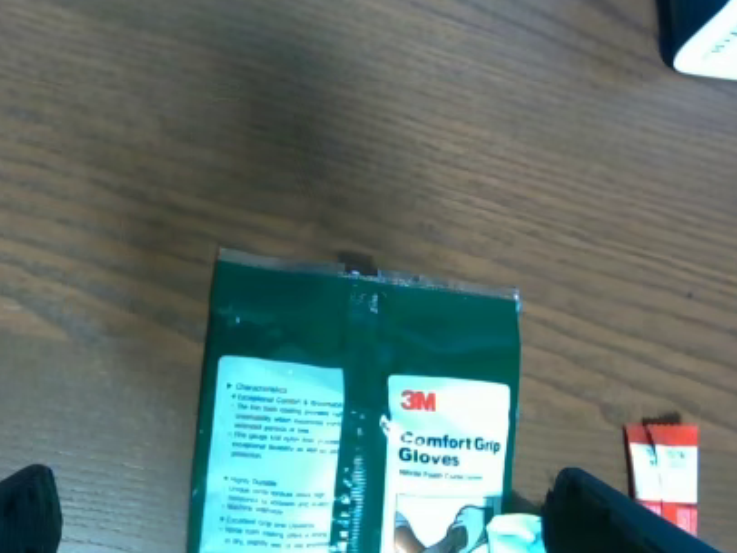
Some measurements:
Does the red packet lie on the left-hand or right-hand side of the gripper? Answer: right
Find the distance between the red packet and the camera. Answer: about 272 mm
